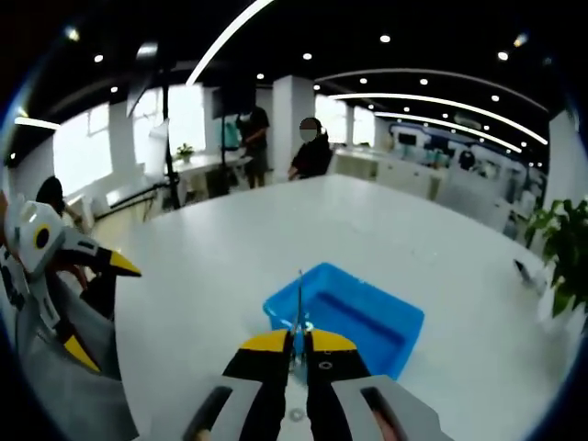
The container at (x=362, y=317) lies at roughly 25.4 cm from the camera.
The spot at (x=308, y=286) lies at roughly 27.4 cm from the camera.
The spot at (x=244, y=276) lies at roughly 34.2 cm from the camera.
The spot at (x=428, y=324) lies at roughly 23.1 cm from the camera.
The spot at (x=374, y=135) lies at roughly 517.9 cm from the camera.
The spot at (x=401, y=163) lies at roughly 220.6 cm from the camera.
